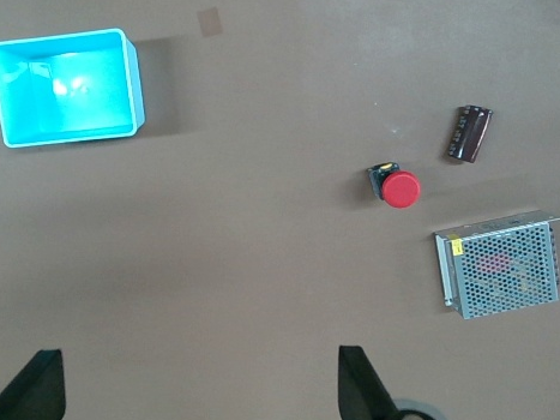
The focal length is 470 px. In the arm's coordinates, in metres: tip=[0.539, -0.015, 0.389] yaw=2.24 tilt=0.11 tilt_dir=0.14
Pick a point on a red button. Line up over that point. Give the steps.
Red button: pixel (401, 190)
Where the gripper would land: (243, 173)
Error right in the picture ≈ 0.165 m
Error up in the picture ≈ -0.006 m
Picture right, in the arm's axes = (cos(yaw), sin(yaw)) = (cos(2.24), sin(2.24)) = (-0.620, 0.784)
Picture up, in the arm's axes = (-sin(yaw), cos(yaw)) = (-0.784, -0.620)
Move = error right × picture right + error up × picture up = 0.165 × (-0.620, 0.784) + (-0.006) × (-0.784, -0.620) = (-0.098, 0.133) m
Target = tip + move = (0.539, -0.015) + (-0.098, 0.133) = (0.441, 0.118) m
Distance to move = √((-0.098)² + 0.133²) = 0.165 m
Already lined up (within 0.02 m)? 0.165 ≥ 0.02, so no
